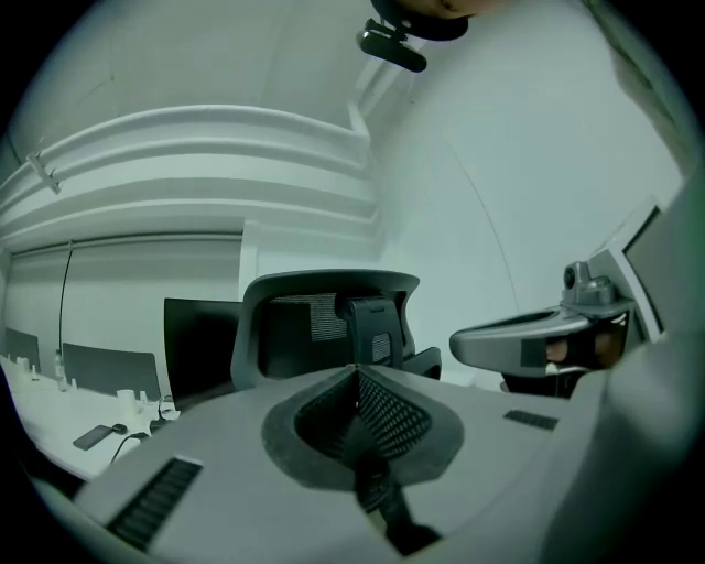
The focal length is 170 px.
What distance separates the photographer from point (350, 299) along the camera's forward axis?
195mm

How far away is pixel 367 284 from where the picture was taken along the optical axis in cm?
21.2

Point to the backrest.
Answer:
(332,320)

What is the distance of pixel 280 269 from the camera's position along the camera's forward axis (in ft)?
3.59

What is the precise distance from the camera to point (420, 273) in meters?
1.10

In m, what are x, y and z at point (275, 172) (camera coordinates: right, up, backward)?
(-0.525, 0.740, -0.945)

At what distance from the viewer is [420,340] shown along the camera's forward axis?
1.06m

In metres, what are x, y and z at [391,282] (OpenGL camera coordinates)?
(0.055, -0.001, -0.237)

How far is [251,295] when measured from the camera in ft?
0.57

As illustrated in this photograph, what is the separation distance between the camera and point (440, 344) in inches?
36.35

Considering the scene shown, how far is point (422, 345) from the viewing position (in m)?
1.03
